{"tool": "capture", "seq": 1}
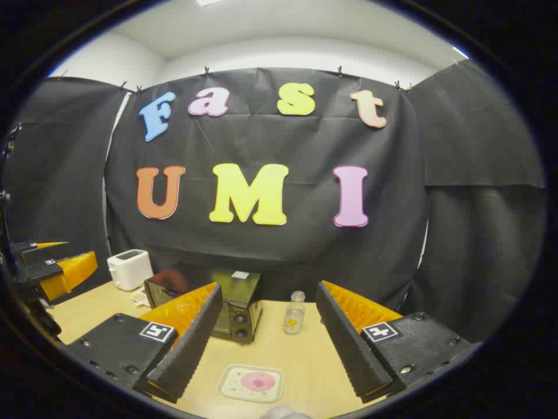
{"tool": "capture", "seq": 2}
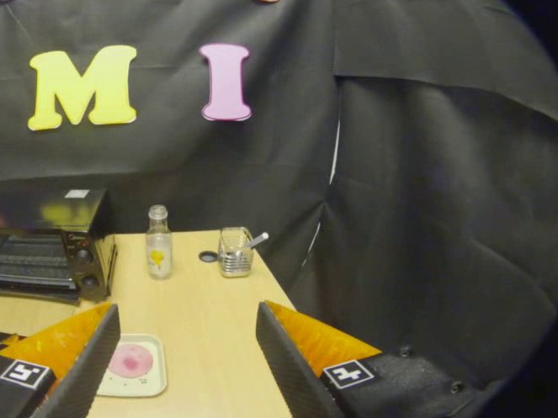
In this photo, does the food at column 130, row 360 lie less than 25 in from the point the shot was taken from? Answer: Yes.
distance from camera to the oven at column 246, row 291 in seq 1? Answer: 18.0 in.
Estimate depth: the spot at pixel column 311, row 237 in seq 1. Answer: 30.9 in.
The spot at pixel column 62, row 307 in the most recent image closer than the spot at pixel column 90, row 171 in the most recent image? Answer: Yes.
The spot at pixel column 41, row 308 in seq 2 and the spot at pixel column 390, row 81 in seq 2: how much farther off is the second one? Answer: 14.7 in.
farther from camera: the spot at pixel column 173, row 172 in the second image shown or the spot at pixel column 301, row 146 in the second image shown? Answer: The spot at pixel column 301, row 146 in the second image shown.
